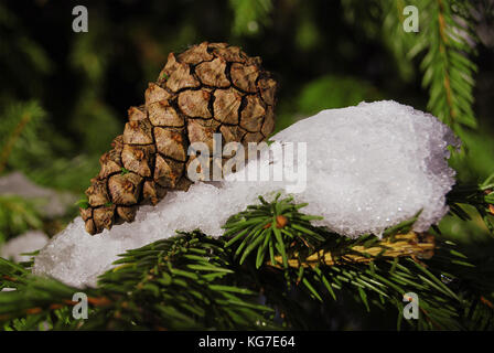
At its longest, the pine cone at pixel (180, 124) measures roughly 6.8 centimeters.
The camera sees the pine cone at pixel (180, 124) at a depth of 15.1 centimeters.
